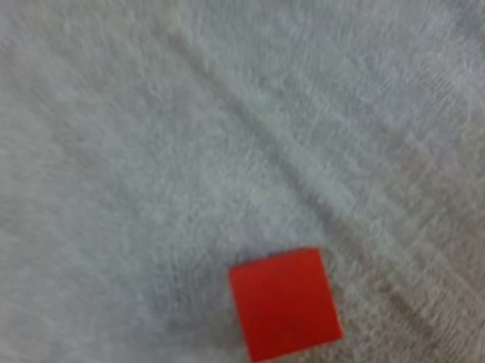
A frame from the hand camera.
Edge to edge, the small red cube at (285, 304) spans 4.0 cm.
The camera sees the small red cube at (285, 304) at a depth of 24.8 cm.
